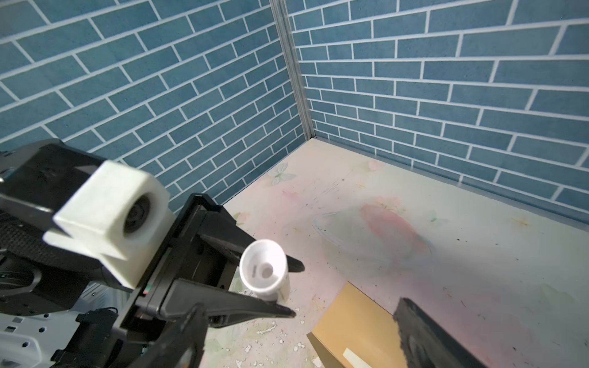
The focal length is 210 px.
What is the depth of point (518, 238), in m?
0.39
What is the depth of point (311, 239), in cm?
51.4
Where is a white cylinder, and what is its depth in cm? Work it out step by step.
Location: (262, 263)
Endpoints: (240, 274), (287, 269)
Apparent size = √((287 - 240)² + (274 - 269)²) = 47 px
Physical size ≈ 2.5 cm
Depth = focal length × physical size / apparent size = 210 × 2.5 / 47 = 11.2 cm
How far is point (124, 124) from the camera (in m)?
0.51
